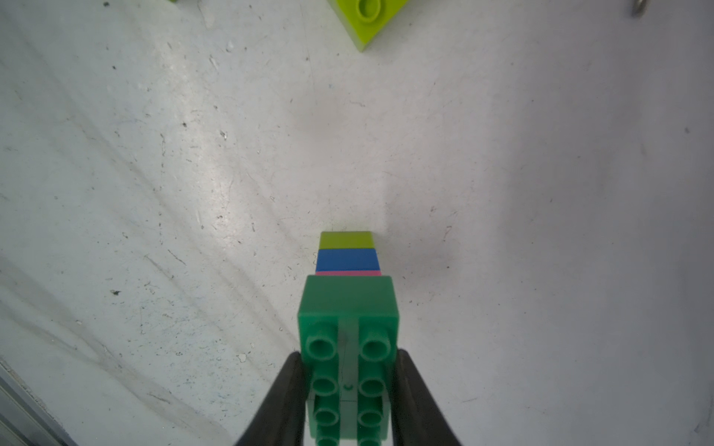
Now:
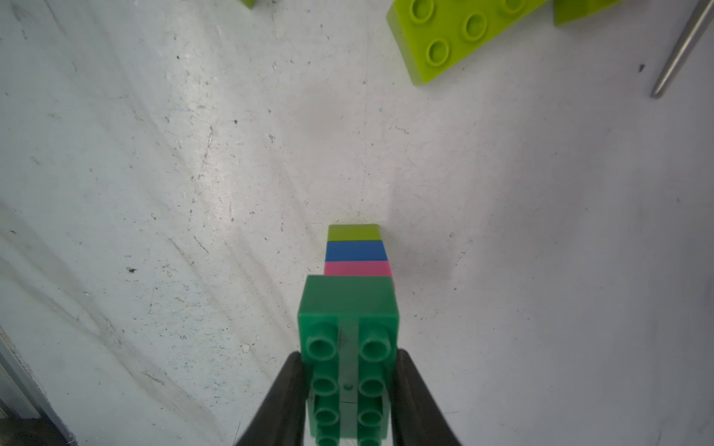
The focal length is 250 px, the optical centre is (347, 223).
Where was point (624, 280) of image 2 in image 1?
[637, 231]
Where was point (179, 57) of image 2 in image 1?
[115, 67]
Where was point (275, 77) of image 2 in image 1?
[215, 71]
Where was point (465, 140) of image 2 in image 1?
[428, 103]
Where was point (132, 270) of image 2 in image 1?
[116, 292]
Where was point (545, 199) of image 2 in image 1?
[529, 154]
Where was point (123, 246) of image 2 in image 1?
[102, 269]
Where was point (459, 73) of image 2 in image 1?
[407, 30]
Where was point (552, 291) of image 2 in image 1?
[556, 255]
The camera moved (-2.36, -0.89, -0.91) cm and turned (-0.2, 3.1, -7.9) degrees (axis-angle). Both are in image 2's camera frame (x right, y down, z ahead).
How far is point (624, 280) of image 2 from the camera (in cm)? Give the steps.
Match in image 1: (637, 231)
Lens distortion: small
Corrected for the turn = (637, 231) rotated by (0.2, -3.1, 7.9) degrees = (604, 266)
Shift in x = 604 - 624 = -20 px
Pixels from centre = 604 - 347 = 257 px
Depth = (focal length * move right - pixels from centre * move ahead) / shift = (250 * (-2.36) - 257 * (-0.91)) / (-20) = (-590 - (-233.87)) / (-20) = -356.13 / (-20) = 17.8 cm
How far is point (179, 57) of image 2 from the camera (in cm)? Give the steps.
Match in image 1: (115, 67)
Lens distortion: small, but non-square pixels can throw off triangulation
Depth: about 12.0 cm
